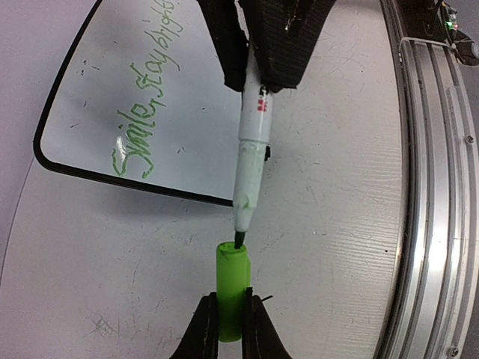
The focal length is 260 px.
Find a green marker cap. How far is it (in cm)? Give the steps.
Location: (231, 289)
Edges: (216, 292), (245, 292)
Size in pixels = 245 - 216 = 29 px
Real size ≈ 1.0 cm
Distance from the camera = focal length · real size / size in pixels = 260 · 1.0 / 29 = 9.0 cm
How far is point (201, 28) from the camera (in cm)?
30.3
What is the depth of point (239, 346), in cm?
23.5
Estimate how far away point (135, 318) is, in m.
0.28
